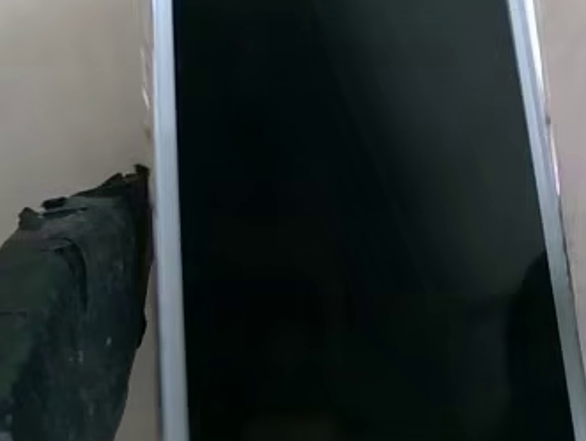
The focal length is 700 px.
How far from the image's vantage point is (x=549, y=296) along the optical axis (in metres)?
0.096

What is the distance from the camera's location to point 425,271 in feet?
0.315

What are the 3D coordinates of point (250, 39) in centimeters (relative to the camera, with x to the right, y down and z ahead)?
(-0.6, -2.6, 9.8)

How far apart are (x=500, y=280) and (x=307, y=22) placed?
0.150 feet

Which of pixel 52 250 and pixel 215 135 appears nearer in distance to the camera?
pixel 52 250

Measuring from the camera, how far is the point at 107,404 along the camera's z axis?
8.4 cm

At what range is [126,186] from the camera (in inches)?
3.89

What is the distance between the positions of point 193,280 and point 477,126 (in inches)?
1.80

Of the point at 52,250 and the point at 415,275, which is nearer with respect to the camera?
the point at 52,250

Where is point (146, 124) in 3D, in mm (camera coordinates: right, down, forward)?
(-23, -15, 109)

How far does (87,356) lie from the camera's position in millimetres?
76

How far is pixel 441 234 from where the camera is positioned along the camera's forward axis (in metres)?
0.097

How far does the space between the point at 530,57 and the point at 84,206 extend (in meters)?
0.067

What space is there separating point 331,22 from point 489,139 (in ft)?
0.094

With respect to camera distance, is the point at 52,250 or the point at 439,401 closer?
the point at 52,250

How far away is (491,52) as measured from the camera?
102mm

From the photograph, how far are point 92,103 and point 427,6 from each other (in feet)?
0.176

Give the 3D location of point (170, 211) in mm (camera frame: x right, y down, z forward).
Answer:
(-16, -1, 92)

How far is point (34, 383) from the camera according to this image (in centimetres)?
6.3

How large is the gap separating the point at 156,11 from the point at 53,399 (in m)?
0.054

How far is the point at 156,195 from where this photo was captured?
0.307 feet
